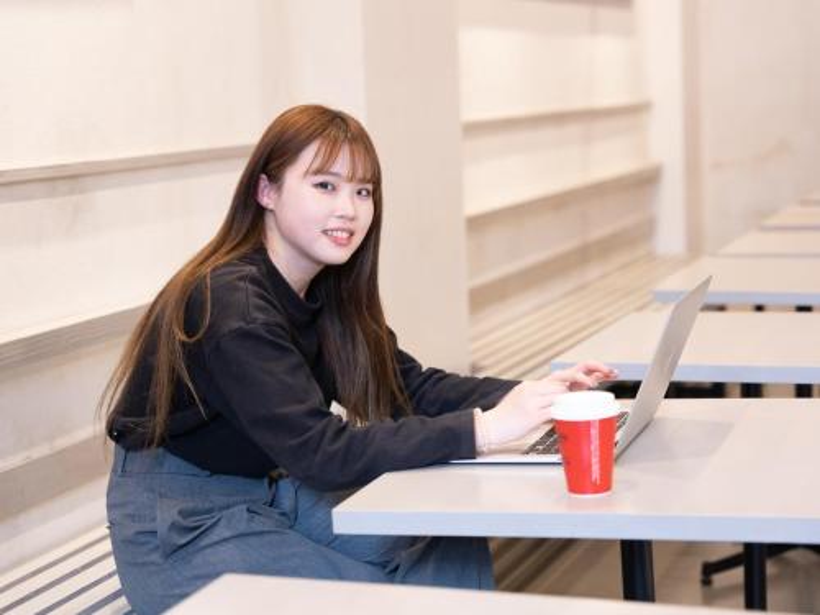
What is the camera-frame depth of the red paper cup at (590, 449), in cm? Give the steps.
Edges: (586, 390), (586, 495)
Physical size across the line of sight ≈ 14.7 cm
Apparent size = 495 − 390 = 105 px
Focal length ≈ 1440 px
Distance = focal length × physical size / apparent size = 1440 × 14.7 / 105 = 201.6 cm
